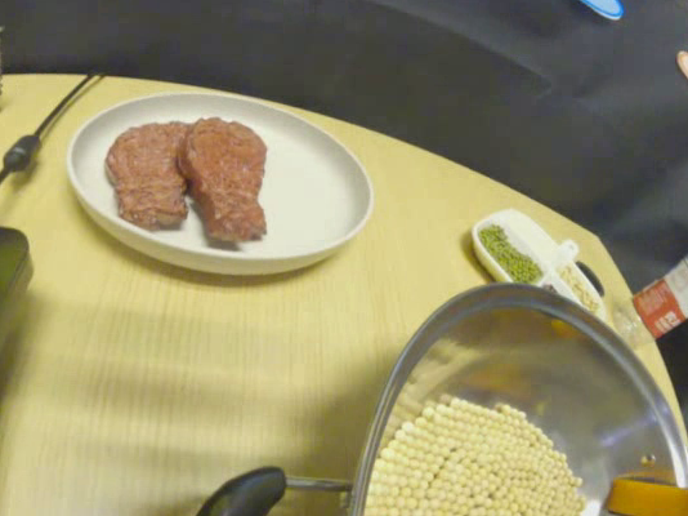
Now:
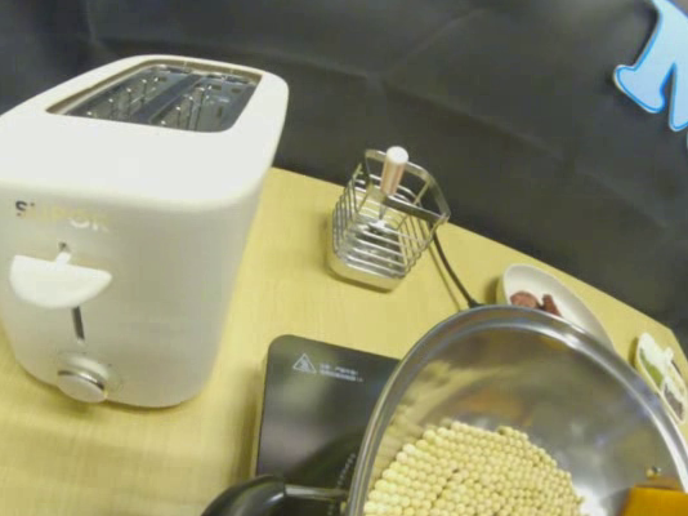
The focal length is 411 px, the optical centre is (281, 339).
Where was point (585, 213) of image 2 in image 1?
[550, 151]
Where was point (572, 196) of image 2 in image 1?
[535, 133]
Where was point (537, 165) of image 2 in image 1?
[494, 100]
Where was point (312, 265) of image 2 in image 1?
hidden
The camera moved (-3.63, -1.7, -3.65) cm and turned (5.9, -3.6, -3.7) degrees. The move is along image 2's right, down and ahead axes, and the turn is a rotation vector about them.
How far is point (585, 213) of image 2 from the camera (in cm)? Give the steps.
Match in image 1: (550, 151)
Lens distortion: too large to triangulate
Depth: about 50.8 cm
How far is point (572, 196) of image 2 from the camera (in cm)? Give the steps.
Match in image 1: (535, 133)
Lens distortion: too large to triangulate
Depth: about 48.9 cm
